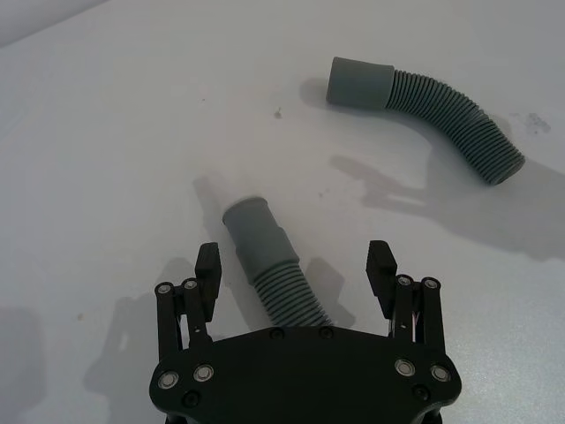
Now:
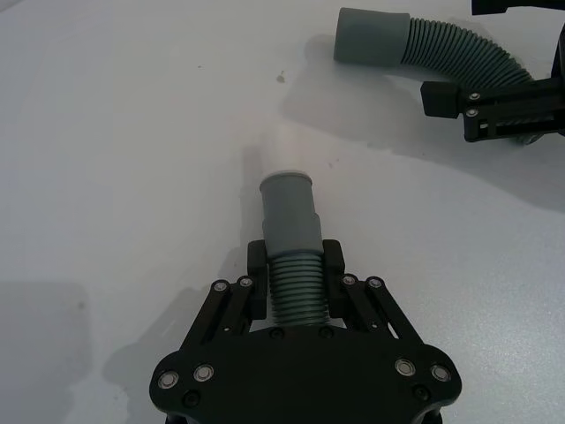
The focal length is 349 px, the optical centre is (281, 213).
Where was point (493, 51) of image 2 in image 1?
[465, 103]
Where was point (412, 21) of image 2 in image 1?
[396, 73]
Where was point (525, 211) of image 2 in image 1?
[495, 245]
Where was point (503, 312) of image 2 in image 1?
[475, 336]
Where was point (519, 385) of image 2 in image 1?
[489, 405]
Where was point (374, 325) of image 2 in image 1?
on the gripper
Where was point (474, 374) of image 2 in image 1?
hidden
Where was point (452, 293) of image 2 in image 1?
hidden
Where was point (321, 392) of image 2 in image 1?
on the gripper
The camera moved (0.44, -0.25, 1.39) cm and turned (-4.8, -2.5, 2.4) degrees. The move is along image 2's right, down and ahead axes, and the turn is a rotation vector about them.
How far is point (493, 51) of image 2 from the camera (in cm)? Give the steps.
Same point in image 1: (465, 103)
Lens distortion: small
With the camera's turn undone = (465, 103) rotated by (4.8, 2.5, -2.4) degrees = (486, 58)
Parallax in x = 486 - 493 = -7 px, too small to triangulate
Estimated depth ~ 18.0 cm
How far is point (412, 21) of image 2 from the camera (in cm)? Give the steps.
Same point in image 1: (396, 73)
Lens distortion: small
With the camera's turn undone = (396, 73) rotated by (4.8, 2.5, -2.4) degrees = (411, 30)
Parallax in y = 30 - 21 = 9 px, too small to triangulate
Estimated depth ~ 18.7 cm
